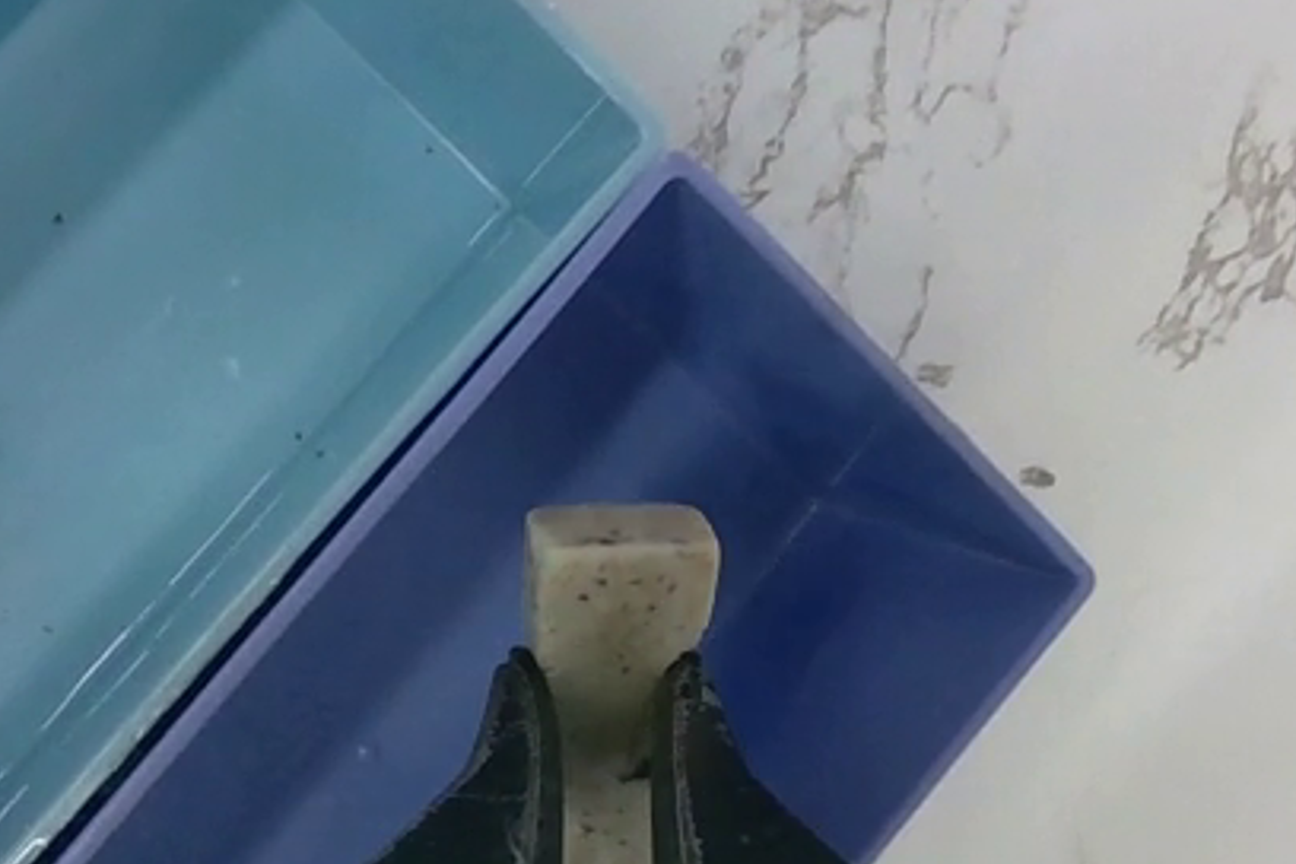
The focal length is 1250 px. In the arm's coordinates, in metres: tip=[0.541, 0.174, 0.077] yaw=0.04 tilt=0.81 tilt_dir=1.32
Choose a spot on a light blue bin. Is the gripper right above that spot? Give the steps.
Light blue bin: pixel (100, 157)
Where the gripper would land: (616, 700)
Gap right in the image: about -0.060 m
Gap up in the image: about 0.071 m
Image right, in the arm's axes = (cos(yaw), sin(yaw)) = (cos(0.04), sin(0.04)) = (0.999, 0.040)
Image up, in the arm's axes = (-sin(yaw), cos(yaw)) = (-0.040, 0.999)
Move = gap right * image right + gap up * image up = -0.060 * (0.999, 0.040) + 0.071 * (-0.040, 0.999) = (-0.063, 0.069) m
Target = tip + move = (0.541, 0.174) + (-0.063, 0.069) = (0.478, 0.243) m
Distance to move = sqrt((-0.063)^2 + 0.069^2) = 0.093 m
Lined up (within 0.02 m)? 0.093 >= 0.02, so no
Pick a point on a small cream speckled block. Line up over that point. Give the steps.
Small cream speckled block: pixel (621, 573)
Where the gripper would land: (616, 700)
Gap right in the image: about -0.004 m
Gap up in the image: about 0.018 m
Image right, in the arm's axes = (cos(yaw), sin(yaw)) = (cos(0.04), sin(0.04)) = (0.999, 0.040)
Image up, in the arm's axes = (-sin(yaw), cos(yaw)) = (-0.040, 0.999)
Move = gap right * image right + gap up * image up = -0.004 * (0.999, 0.040) + 0.018 * (-0.040, 0.999) = (-0.005, 0.018) m
Target = tip + move = (0.541, 0.174) + (-0.005, 0.018) = (0.536, 0.192) m
Distance to move = sqrt((-0.005)^2 + 0.018^2) = 0.019 m
Lined up already (within 0.02 m)? 0.019 < 0.02, so yes
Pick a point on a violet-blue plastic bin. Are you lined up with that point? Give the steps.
Violet-blue plastic bin: pixel (684, 366)
Where the gripper would land: (616, 700)
Gap right in the image: about 0.027 m
Gap up in the image: about 0.041 m
Image right, in the arm's axes = (cos(yaw), sin(yaw)) = (cos(0.04), sin(0.04)) = (0.999, 0.040)
Image up, in the arm's axes = (-sin(yaw), cos(yaw)) = (-0.040, 0.999)
Move = gap right * image right + gap up * image up = 0.027 * (0.999, 0.040) + 0.041 * (-0.040, 0.999) = (0.025, 0.042) m
Target = tip + move = (0.541, 0.174) + (0.025, 0.042) = (0.566, 0.216) m
Distance to move = sqrt(0.025^2 + 0.042^2) = 0.049 m
Lined up (within 0.02 m)? 0.049 >= 0.02, so no
